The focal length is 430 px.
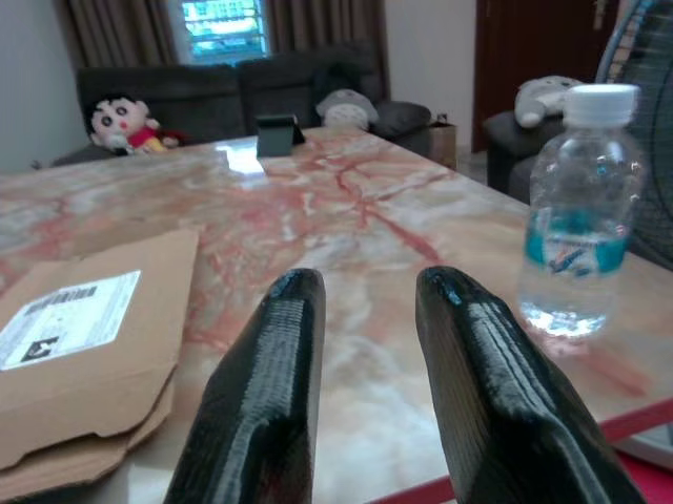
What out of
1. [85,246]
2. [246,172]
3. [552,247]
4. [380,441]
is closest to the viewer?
[380,441]

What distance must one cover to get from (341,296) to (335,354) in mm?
67

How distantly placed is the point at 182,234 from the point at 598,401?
37.5cm

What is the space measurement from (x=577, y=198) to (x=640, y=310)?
0.364ft

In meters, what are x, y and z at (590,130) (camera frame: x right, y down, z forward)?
(0.134, -0.063, 0.226)

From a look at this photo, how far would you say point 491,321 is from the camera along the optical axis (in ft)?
0.23

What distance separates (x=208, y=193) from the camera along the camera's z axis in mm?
624

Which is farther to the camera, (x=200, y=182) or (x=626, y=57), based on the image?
(x=200, y=182)

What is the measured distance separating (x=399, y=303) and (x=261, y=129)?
1.987 feet

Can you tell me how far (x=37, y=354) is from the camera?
28.0cm

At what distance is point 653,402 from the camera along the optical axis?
21.7 centimetres

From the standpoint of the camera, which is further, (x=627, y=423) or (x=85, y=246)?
(x=85, y=246)

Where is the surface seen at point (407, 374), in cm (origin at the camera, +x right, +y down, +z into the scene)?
(4.0, 7.4, 25.0)

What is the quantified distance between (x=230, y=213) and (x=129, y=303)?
231 millimetres

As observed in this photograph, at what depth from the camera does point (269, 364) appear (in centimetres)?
6.1

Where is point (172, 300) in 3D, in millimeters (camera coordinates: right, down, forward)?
(-123, 38, 315)

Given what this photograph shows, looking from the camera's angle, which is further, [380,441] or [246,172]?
[246,172]

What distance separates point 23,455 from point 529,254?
11.56 inches

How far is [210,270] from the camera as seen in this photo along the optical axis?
39.6cm

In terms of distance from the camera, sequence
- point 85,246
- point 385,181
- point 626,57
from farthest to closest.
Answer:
point 385,181 → point 85,246 → point 626,57

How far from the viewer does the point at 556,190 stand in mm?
241

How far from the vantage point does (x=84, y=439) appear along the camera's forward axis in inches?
8.46

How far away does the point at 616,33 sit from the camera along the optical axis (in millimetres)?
377
